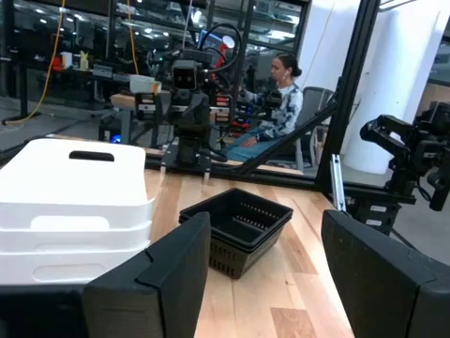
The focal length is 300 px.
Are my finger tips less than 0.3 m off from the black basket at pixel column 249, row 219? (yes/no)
no
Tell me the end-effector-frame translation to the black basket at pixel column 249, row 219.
right by 0.010 m; down by 0.198 m; forward by 0.366 m
